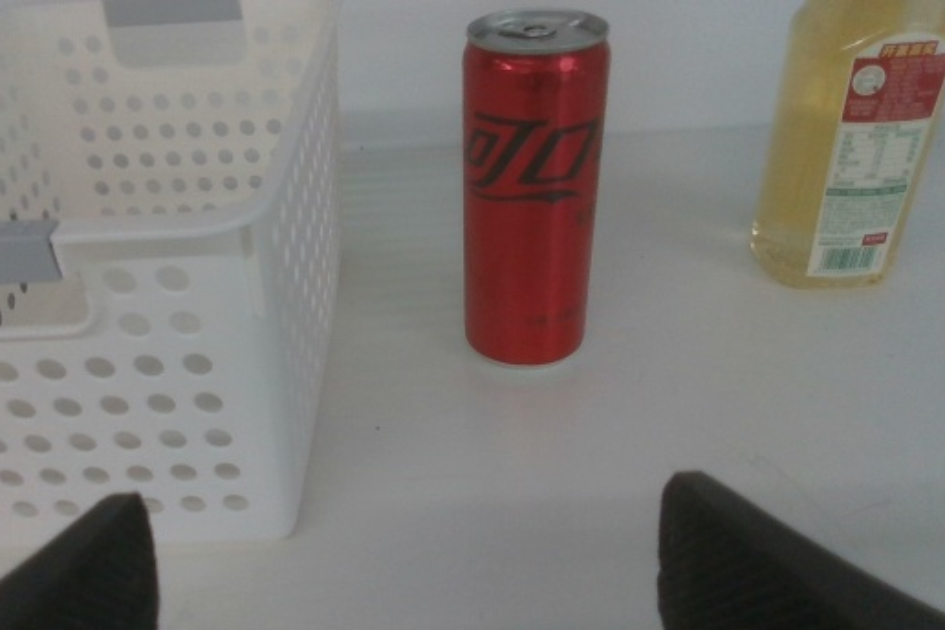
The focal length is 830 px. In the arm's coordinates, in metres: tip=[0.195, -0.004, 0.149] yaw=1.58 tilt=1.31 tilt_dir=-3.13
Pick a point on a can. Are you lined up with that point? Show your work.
Can: pixel (537, 57)
Going straight down, the gripper lands: below the image
Gap right in the image ≈ 0.050 m
Gap up in the image ≈ 0.211 m
Image right, in the arm's axes = (cos(yaw), sin(yaw)) = (cos(1.58), sin(1.58)) = (-0.009, 1.000)
Image up, in the arm's axes = (-sin(yaw), cos(yaw)) = (-1.000, -0.009)
Move = gap right × image right + gap up × image up = 0.050 × (-0.009, 1.000) + 0.211 × (-1.000, -0.009) = (-0.211, 0.048) m
Target = tip + move = (0.195, -0.004) + (-0.211, 0.048) = (-0.016, 0.044) m
Length of the move = √((-0.211)² + 0.048²) = 0.216 m
Lined up (within 0.02 m)? 0.216 ≥ 0.02, so no
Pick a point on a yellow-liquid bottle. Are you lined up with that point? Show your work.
Yellow-liquid bottle: pixel (874, 48)
Going straight down, the gripper lands: below the image
Gap right in the image ≈ 0.196 m
Gap up in the image ≈ 0.261 m
Image right, in the arm's axes = (cos(yaw), sin(yaw)) = (cos(1.58), sin(1.58)) = (-0.009, 1.000)
Image up, in the arm's axes = (-sin(yaw), cos(yaw)) = (-1.000, -0.009)
Move = gap right × image right + gap up × image up = 0.196 × (-0.009, 1.000) + 0.261 × (-1.000, -0.009) = (-0.263, 0.194) m
Target = tip + move = (0.195, -0.004) + (-0.263, 0.194) = (-0.068, 0.190) m
Length of the move = √((-0.263)² + 0.194²) = 0.327 m
Lined up (within 0.02 m)? 0.327 ≥ 0.02, so no
